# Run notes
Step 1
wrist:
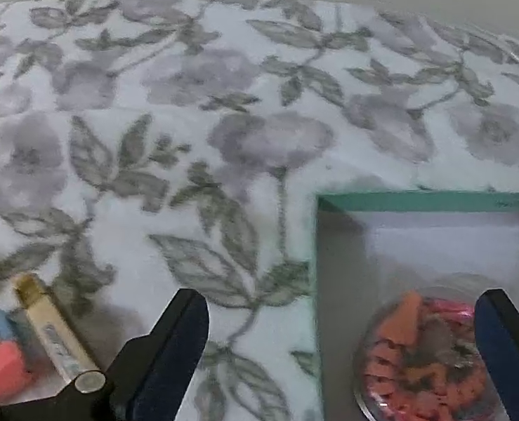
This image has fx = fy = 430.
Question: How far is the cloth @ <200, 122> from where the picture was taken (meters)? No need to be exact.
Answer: 0.25

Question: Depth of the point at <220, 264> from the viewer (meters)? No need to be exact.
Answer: 0.21

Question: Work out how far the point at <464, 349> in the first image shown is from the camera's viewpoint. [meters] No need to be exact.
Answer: 0.16

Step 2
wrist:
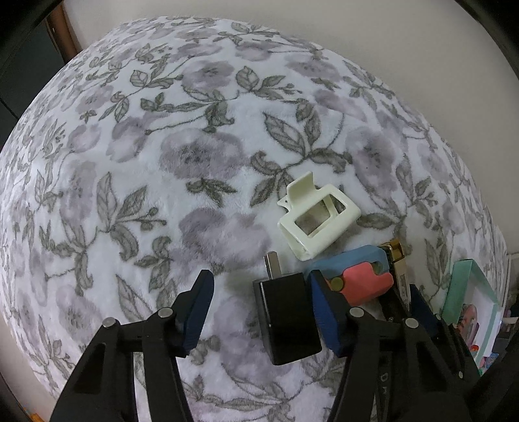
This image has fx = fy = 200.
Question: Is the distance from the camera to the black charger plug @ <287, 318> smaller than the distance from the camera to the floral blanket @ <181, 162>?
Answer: Yes

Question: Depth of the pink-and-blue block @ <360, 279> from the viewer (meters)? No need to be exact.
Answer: 0.13

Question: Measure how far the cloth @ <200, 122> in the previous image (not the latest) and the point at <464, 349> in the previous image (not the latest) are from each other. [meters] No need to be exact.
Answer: 0.19

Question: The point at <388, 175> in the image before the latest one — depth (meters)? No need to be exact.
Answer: 0.24

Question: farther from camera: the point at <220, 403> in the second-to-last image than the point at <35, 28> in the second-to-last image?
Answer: No

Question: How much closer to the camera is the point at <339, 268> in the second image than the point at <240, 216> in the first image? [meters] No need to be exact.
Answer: 0.10

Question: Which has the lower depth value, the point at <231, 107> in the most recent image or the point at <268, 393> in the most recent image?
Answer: point at <268, 393> in the most recent image

